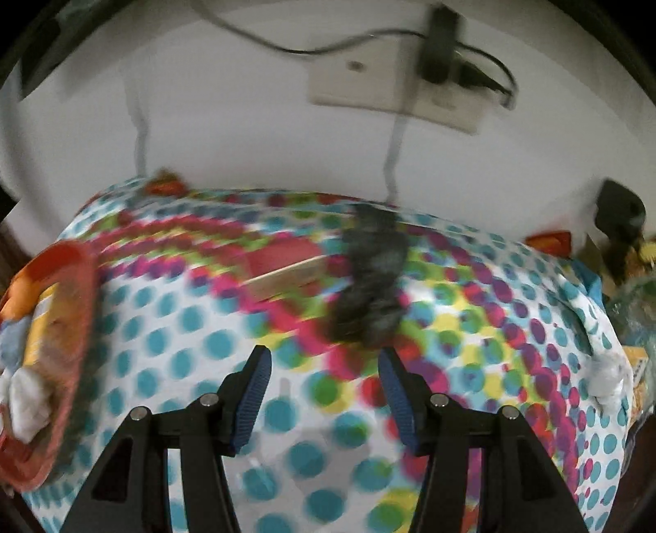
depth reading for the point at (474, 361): 6.5 inches
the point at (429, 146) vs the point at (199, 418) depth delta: 6.3 inches
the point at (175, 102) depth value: 8.5 inches
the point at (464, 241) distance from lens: 10.0 inches
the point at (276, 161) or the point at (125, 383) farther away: The point at (276, 161)
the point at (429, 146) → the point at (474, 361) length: 8.3 inches
